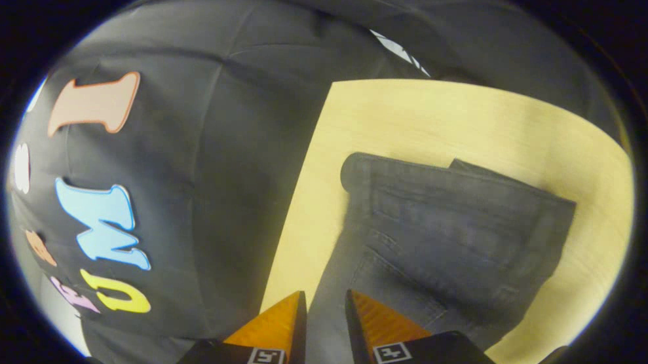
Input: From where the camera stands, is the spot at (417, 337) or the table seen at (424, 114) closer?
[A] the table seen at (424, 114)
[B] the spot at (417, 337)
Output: B
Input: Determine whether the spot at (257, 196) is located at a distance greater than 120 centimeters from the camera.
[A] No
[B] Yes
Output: A
